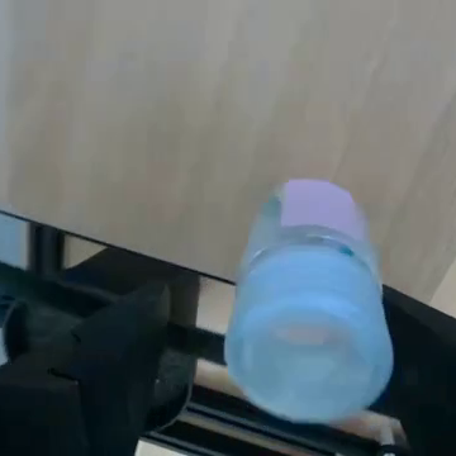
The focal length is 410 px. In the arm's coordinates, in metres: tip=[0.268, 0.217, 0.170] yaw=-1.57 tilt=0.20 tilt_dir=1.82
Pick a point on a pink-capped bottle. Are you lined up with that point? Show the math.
Pink-capped bottle: pixel (310, 304)
Where the gripper would land: (269, 303)
Gap right in the picture ~ 0.011 m
Gap up in the picture ~ 0.024 m
Picture right, in the arm's axes = (cos(yaw), sin(yaw)) = (cos(-1.57), sin(-1.57)) = (0.001, -1.000)
Picture up, in the arm's axes = (-sin(yaw), cos(yaw)) = (1.000, 0.001)
Move = gap right * picture right + gap up * picture up = 0.011 * (0.001, -1.000) + 0.024 * (1.000, 0.001) = (0.024, -0.011) m
New position = tip + move = (0.268, 0.217) + (0.024, -0.011) = (0.292, 0.206) m
Length of the move = sqrt(0.024**2 + (-0.011)**2) = 0.026 m
Lined up (within 0.02 m)? 0.026 >= 0.02, so no
